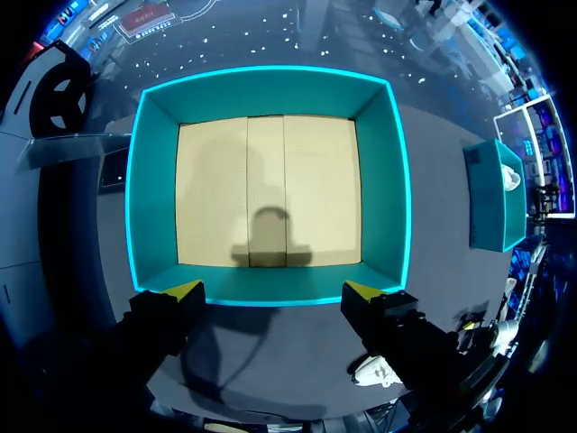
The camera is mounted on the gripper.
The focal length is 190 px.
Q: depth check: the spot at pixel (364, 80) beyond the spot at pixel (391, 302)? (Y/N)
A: Y
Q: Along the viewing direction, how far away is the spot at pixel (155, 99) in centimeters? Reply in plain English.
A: The distance between the lens and the spot at pixel (155, 99) is 21.3 centimeters.
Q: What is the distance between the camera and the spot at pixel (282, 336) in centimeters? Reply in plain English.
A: The depth of the spot at pixel (282, 336) is 34.2 centimeters.
